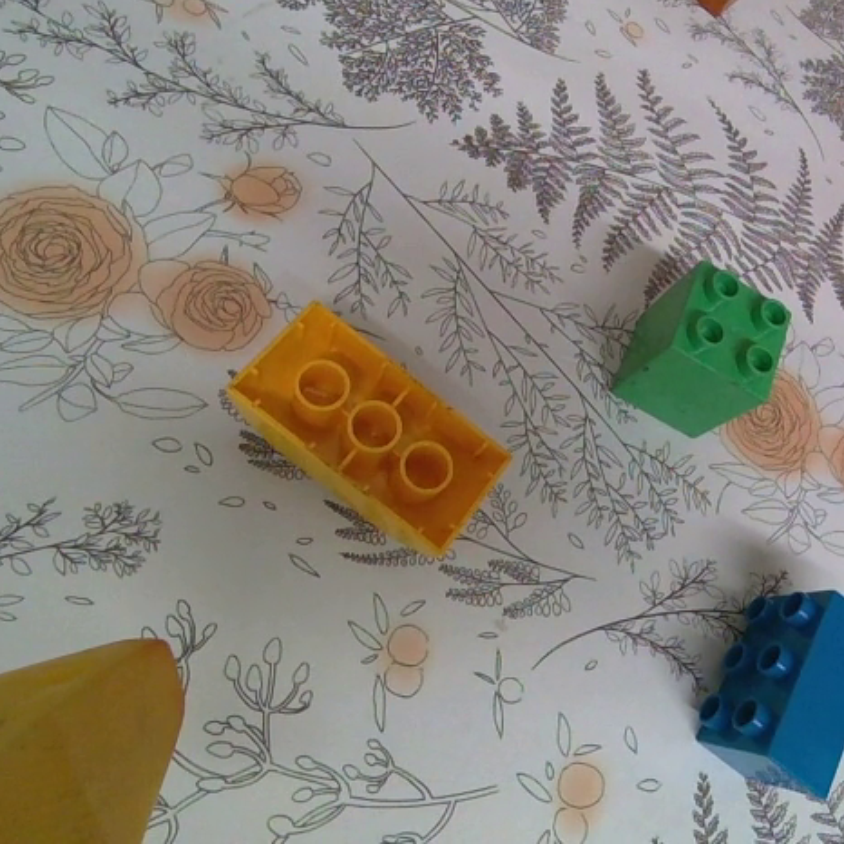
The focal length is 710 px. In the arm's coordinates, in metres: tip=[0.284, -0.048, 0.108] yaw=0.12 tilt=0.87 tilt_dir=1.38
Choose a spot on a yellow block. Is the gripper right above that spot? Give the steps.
Yellow block: at (366, 428)
Going straight down, the gripper lands at: (401, 674)
Offset right in the image: about -0.015 m
Offset up in the image: about 0.057 m
Image right, in the arm's axes = (cos(yaw), sin(yaw)) = (cos(0.12), sin(0.12)) = (0.993, 0.120)
Image up, in the arm's axes = (-sin(yaw), cos(yaw)) = (-0.120, 0.993)
Move = offset right * image right + offset up * image up = -0.015 * (0.993, 0.120) + 0.057 * (-0.120, 0.993) = (-0.022, 0.055) m
Goal = tip + move = (0.284, -0.048) + (-0.022, 0.055) = (0.262, 0.007) m
Distance to move = sqrt((-0.022)^2 + 0.055^2) = 0.059 m
Lined up (within 0.02 m)? 0.059 >= 0.02, so no
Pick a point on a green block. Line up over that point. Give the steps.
Green block: at (705, 346)
Going straight down, the gripper lands at: (401, 674)
Offset right in the image: about 0.067 m
Offset up in the image: about 0.080 m
Image right, in the arm's axes = (cos(yaw), sin(yaw)) = (cos(0.12), sin(0.12)) = (0.993, 0.120)
Image up, in the arm's axes = (-sin(yaw), cos(yaw)) = (-0.120, 0.993)
Move = offset right * image right + offset up * image up = 0.067 * (0.993, 0.120) + 0.080 * (-0.120, 0.993) = (0.057, 0.087) m
Goal = tip + move = (0.284, -0.048) + (0.057, 0.087) = (0.341, 0.039) m
Distance to move = sqrt(0.057^2 + 0.087^2) = 0.104 m
Lined up before moving (within 0.02 m)? 0.104 >= 0.02, so no
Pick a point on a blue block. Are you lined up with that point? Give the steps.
Blue block: at (792, 690)
Going straight down, the gripper lands at: (401, 674)
Offset right in the image: about 0.091 m
Offset up in the image: about -0.006 m
Image right, in the arm's axes = (cos(yaw), sin(yaw)) = (cos(0.12), sin(0.12)) = (0.993, 0.120)
Image up, in the arm's axes = (-sin(yaw), cos(yaw)) = (-0.120, 0.993)
Move = offset right * image right + offset up * image up = 0.091 * (0.993, 0.120) + (-0.006) * (-0.120, 0.993) = (0.091, 0.005) m
Goal = tip + move = (0.284, -0.048) + (0.091, 0.005) = (0.375, -0.043) m
Distance to move = sqrt(0.091^2 + 0.005^2) = 0.091 m
Lined up (within 0.02 m)? 0.091 >= 0.02, so no
